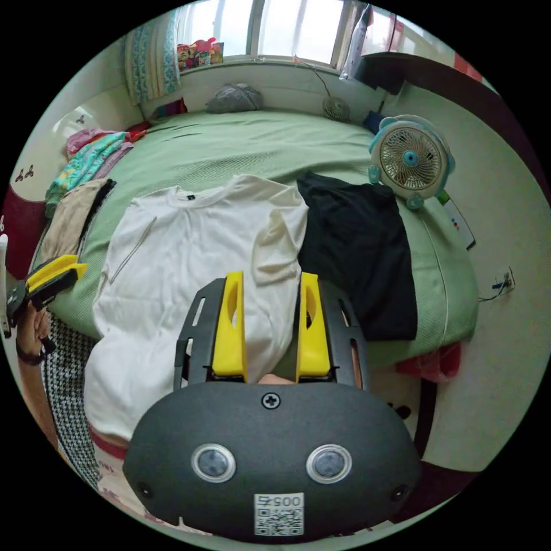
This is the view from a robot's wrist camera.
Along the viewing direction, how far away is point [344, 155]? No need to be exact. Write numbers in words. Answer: Forty-nine centimetres
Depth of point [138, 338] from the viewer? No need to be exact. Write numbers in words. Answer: Twenty-one centimetres
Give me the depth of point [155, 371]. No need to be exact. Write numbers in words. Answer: Eighteen centimetres
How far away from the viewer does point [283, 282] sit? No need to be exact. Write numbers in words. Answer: Twenty-six centimetres
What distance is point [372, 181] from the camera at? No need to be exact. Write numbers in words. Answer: Forty-three centimetres
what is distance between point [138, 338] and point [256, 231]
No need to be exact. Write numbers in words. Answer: Thirty centimetres
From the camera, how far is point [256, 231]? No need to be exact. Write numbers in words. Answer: Thirty centimetres
